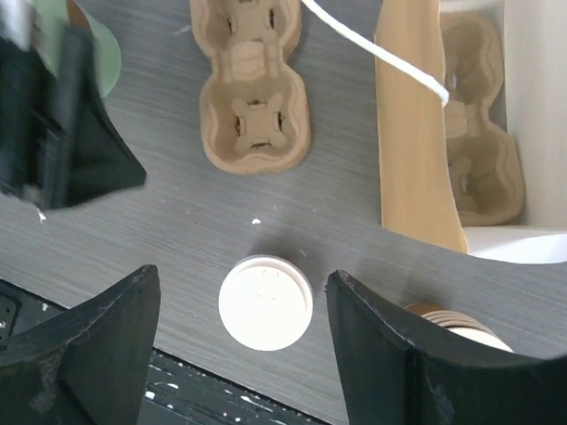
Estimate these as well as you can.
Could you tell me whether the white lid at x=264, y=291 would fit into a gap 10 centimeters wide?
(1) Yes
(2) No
(1) Yes
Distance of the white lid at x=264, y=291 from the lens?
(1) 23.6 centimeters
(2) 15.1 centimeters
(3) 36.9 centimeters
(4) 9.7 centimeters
(3) 36.9 centimeters
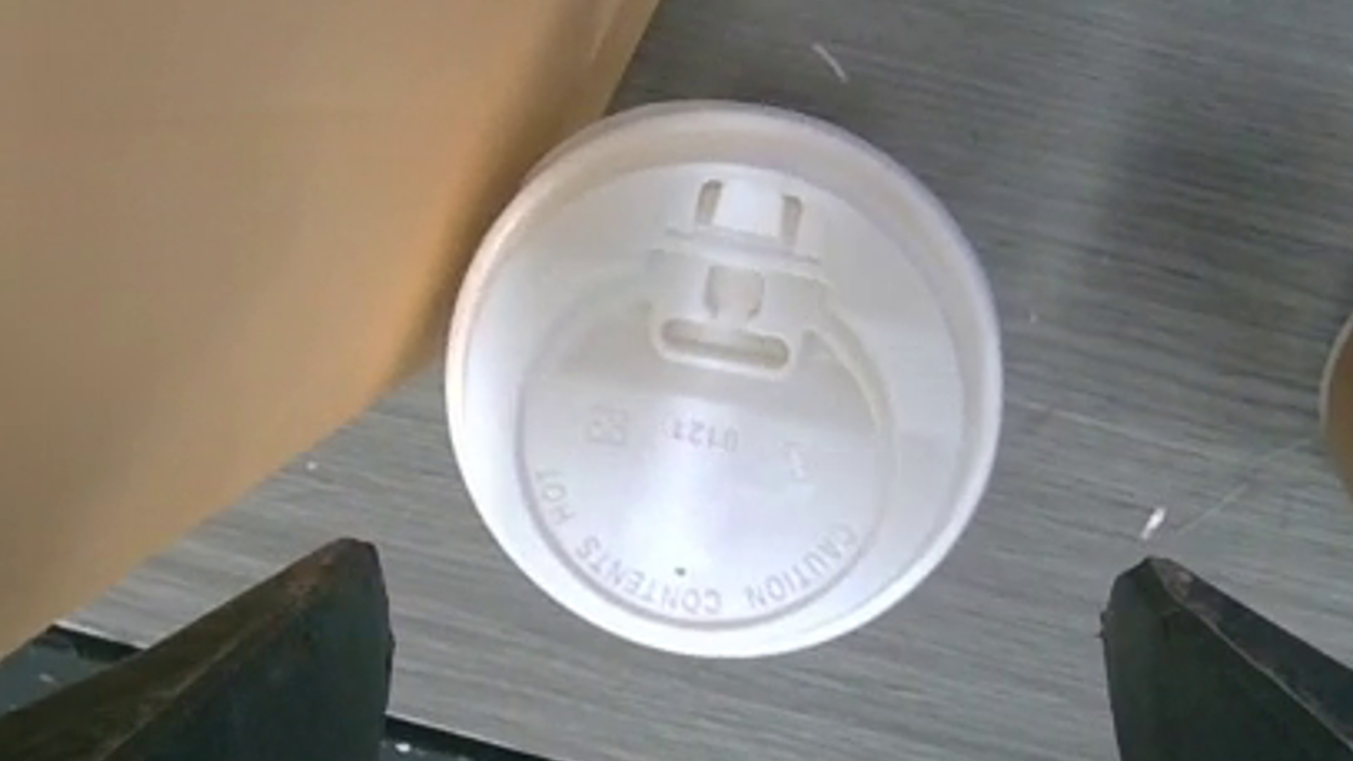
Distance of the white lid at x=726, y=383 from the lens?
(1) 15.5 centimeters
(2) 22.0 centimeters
(2) 22.0 centimeters
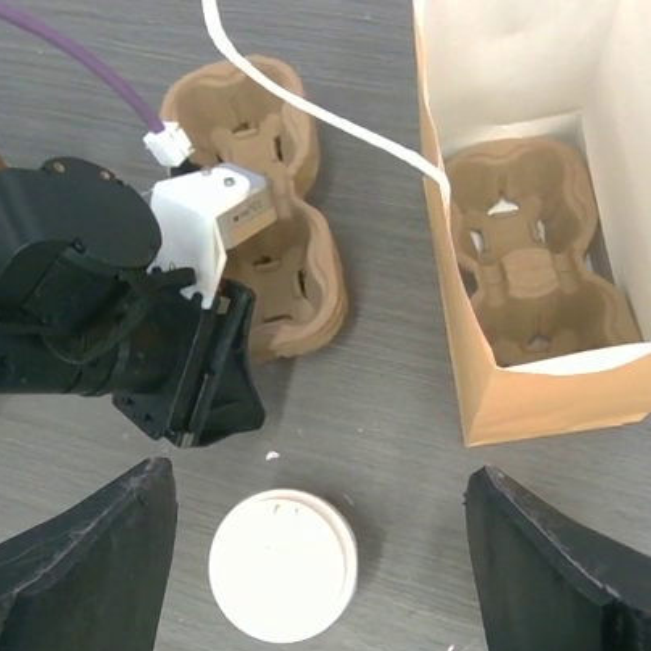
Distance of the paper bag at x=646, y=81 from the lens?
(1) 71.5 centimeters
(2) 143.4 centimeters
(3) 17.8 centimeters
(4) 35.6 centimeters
(4) 35.6 centimeters
